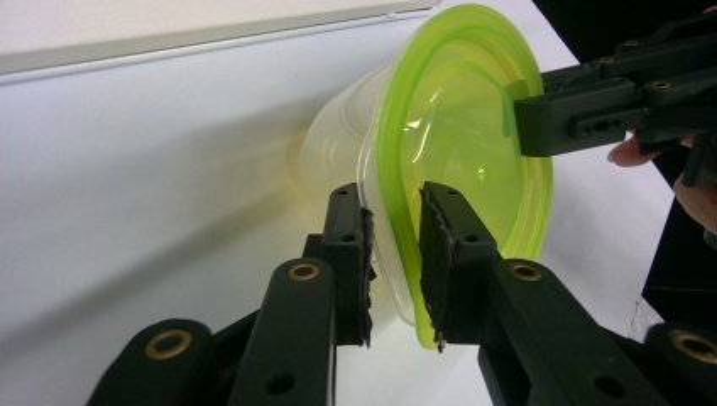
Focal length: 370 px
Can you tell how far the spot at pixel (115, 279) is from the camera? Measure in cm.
11.8

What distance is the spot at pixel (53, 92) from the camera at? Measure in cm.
13.0

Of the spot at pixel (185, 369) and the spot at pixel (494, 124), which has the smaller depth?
spot at pixel (185, 369)

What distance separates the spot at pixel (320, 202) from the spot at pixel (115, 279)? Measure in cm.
8.2

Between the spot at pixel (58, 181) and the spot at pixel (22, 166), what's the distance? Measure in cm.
1.0

